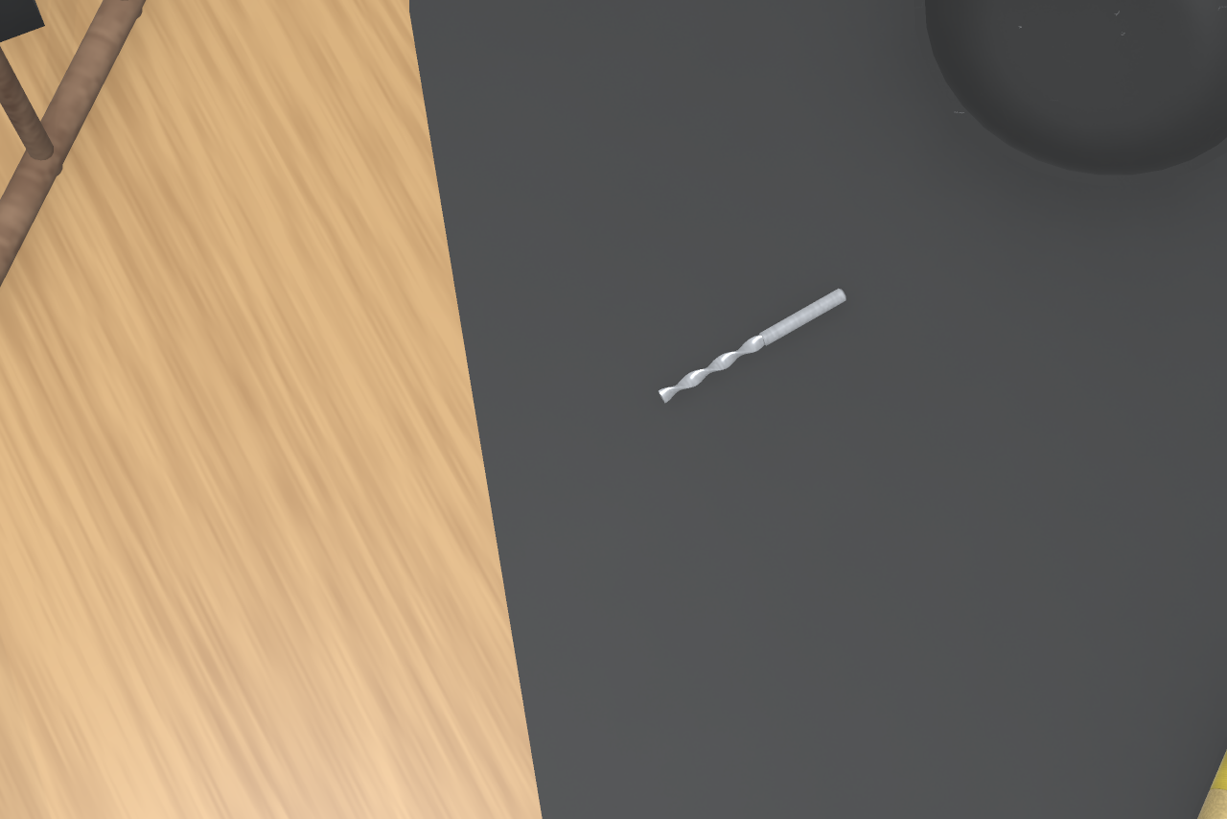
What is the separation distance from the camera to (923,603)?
58.7 centimetres

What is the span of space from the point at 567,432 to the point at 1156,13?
0.203 m

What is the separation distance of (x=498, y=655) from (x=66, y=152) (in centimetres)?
18.1

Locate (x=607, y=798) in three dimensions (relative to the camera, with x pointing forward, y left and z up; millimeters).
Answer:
(571, 2, -97)

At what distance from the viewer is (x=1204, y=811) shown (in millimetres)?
559

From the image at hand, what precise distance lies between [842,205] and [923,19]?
54mm

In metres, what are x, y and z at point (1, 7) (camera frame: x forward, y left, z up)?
(0.621, 0.166, 0.109)

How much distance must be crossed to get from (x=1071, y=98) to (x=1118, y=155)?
2.2cm

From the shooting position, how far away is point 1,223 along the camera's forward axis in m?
0.607

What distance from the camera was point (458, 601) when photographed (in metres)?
0.587

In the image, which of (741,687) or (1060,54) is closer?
(741,687)

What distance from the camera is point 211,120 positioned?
2.066 ft

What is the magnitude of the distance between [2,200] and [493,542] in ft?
0.525

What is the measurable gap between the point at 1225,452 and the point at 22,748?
31.8 centimetres

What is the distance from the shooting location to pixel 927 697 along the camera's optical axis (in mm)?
579

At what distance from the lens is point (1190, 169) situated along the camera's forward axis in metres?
0.605

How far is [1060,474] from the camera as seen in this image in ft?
1.963

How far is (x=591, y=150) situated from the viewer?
24.69 inches

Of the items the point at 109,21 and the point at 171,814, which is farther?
the point at 109,21

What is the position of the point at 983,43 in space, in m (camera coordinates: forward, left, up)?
(0.633, -0.102, 0.101)

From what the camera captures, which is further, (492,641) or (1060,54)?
(1060,54)
